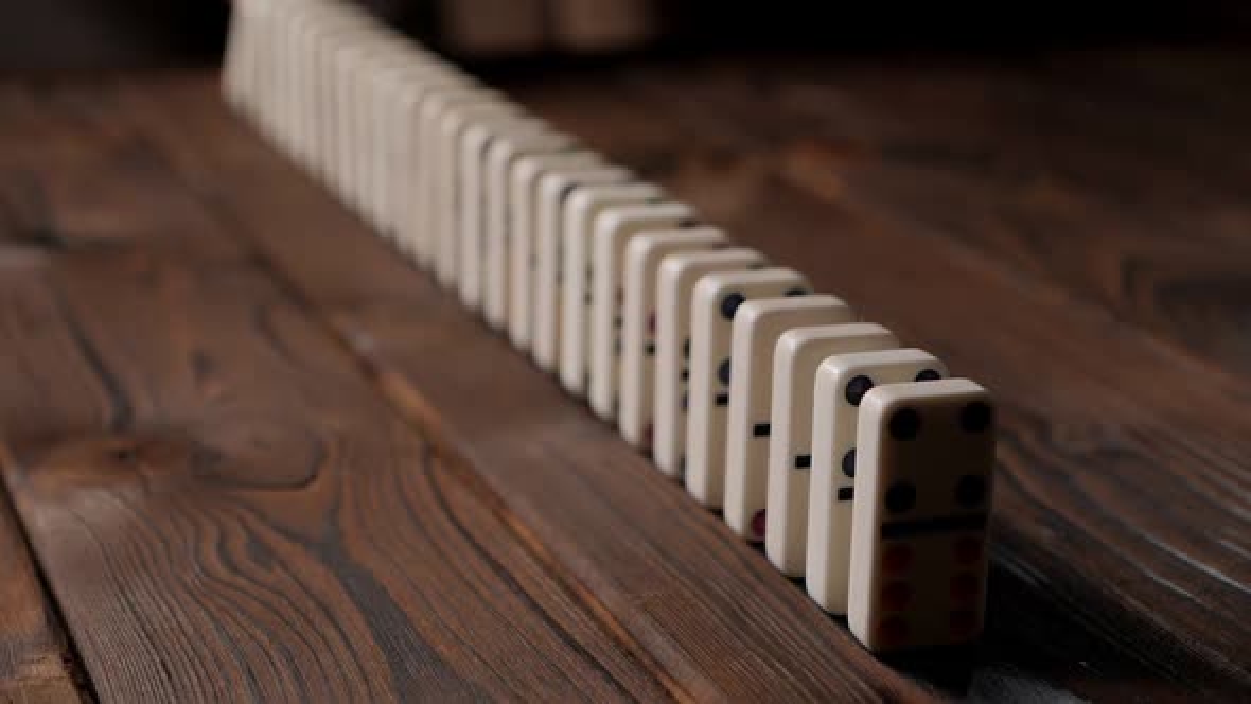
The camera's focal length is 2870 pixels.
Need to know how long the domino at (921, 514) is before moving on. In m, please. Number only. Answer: 0.047
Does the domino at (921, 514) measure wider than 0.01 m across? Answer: yes
